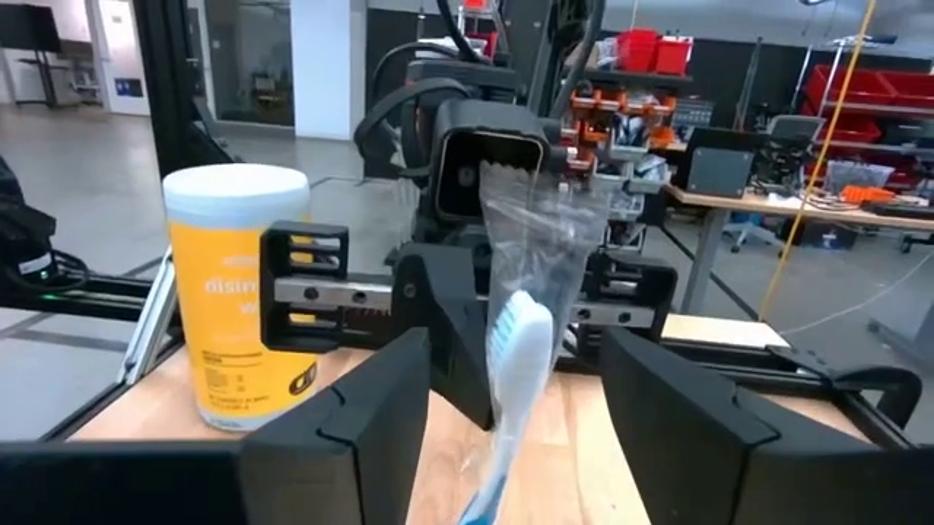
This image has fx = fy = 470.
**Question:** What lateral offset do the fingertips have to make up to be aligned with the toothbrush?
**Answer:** 0.005 metres to the right

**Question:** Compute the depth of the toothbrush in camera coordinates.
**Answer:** 0.121 metres

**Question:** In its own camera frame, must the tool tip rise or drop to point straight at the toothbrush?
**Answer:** down

